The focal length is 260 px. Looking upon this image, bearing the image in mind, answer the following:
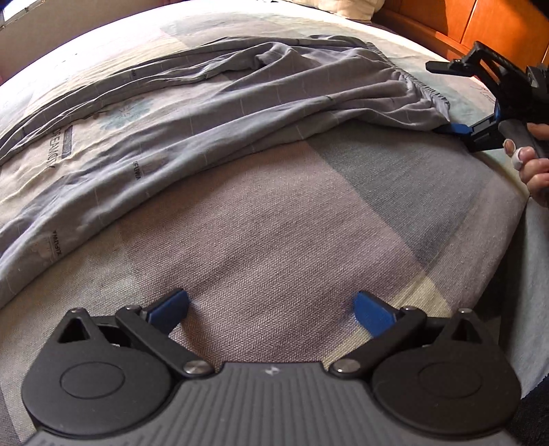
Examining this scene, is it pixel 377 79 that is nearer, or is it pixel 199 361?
pixel 199 361

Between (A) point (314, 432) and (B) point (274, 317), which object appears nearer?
(A) point (314, 432)

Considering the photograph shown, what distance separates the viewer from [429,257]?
16.7cm

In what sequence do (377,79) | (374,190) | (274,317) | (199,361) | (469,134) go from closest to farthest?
(199,361), (274,317), (374,190), (469,134), (377,79)

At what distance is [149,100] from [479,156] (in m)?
0.436

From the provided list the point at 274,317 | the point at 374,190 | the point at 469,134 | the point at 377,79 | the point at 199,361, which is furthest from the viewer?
the point at 377,79

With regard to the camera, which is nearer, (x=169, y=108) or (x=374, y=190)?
(x=374, y=190)

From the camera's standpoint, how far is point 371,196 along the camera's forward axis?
0.193m

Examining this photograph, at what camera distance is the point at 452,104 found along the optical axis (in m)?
0.316

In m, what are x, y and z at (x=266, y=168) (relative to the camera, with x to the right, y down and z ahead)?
(-0.004, -0.050, 0.199)

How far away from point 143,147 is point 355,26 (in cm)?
72.1

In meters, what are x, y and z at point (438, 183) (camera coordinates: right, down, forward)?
(0.163, -0.047, 0.209)

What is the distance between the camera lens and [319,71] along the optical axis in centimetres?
26.6

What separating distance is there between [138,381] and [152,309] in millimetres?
56

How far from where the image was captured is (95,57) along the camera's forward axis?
1.253 feet

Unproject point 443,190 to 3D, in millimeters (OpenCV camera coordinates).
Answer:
(167, -40, 205)

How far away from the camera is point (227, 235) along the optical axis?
0.546 feet

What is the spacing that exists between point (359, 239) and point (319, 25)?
0.630 metres

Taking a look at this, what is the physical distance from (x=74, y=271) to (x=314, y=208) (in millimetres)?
183

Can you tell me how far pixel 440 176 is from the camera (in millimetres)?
216

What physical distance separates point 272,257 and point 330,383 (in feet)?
0.361

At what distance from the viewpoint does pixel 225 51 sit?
12.69 inches

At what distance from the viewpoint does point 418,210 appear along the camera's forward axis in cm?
18.9
